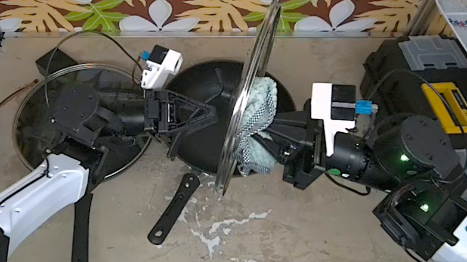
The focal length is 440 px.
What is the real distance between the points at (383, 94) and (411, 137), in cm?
54.4
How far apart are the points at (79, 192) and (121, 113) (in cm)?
12.7
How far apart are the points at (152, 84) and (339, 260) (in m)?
0.53
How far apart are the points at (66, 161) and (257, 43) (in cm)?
31.3
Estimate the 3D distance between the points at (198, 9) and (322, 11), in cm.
34.3
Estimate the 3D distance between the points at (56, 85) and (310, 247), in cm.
74.2
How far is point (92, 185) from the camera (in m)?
0.64
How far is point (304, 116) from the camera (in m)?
0.54
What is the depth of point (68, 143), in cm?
66.3
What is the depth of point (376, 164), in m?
0.51
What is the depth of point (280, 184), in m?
0.95
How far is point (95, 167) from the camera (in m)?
0.63
